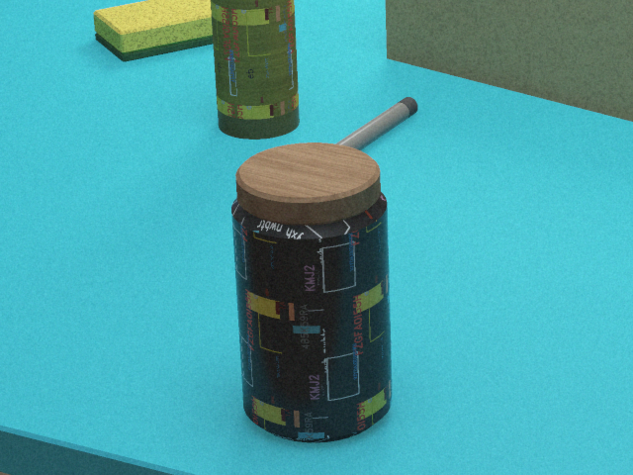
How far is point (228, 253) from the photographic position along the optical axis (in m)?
1.294

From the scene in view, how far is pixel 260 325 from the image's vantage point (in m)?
1.063

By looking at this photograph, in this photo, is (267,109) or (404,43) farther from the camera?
(404,43)

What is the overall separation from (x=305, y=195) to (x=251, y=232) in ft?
0.114

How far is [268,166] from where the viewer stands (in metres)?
1.063

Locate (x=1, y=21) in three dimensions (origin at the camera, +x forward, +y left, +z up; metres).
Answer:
(1.698, 0.254, 0.174)

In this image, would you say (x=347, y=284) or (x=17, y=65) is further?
(x=17, y=65)

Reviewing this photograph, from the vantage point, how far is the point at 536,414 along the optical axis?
1105 millimetres

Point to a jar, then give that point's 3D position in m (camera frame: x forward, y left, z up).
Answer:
(313, 291), at (1.043, 0.002, -0.027)

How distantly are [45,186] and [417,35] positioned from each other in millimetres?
324

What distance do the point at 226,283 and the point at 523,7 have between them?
35.8cm

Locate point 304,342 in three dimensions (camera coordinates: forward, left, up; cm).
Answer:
(105.6, 0.6, -5.3)

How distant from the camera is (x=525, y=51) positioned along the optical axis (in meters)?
1.499

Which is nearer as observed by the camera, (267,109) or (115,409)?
(115,409)

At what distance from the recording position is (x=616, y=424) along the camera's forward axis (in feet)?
3.586

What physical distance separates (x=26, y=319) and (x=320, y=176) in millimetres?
257

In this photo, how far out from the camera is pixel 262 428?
1.102m

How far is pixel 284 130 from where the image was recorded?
146.0cm
